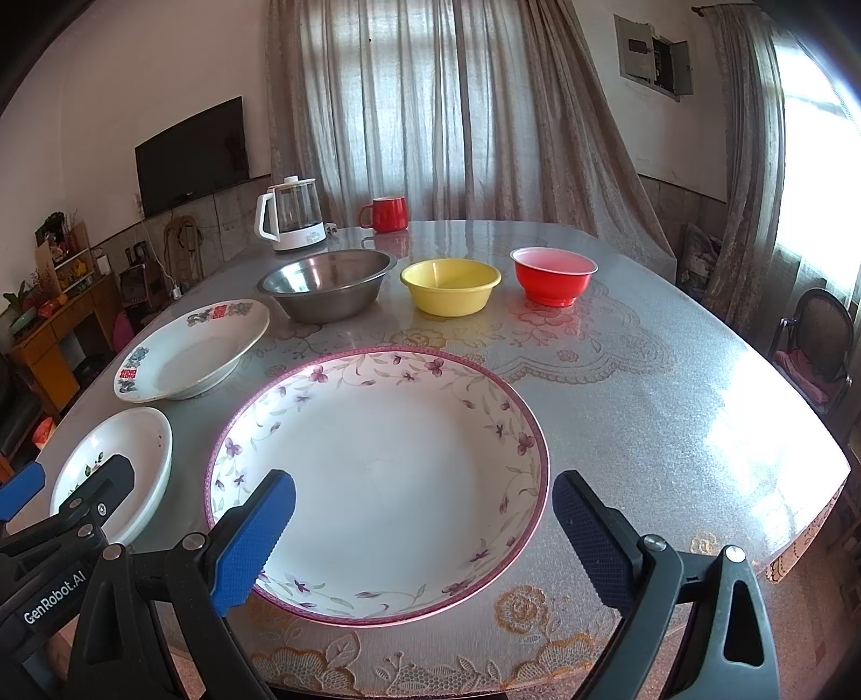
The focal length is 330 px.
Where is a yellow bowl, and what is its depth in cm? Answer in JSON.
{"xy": [456, 297], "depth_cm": 33.2}
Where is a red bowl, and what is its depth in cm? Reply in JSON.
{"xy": [554, 275], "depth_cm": 33.8}
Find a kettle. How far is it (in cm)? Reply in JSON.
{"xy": [288, 205], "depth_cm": 62.3}
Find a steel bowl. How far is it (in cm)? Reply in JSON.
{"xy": [309, 280], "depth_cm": 41.0}
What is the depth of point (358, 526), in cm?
16.3
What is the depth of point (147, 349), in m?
0.294
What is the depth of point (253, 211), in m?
1.725
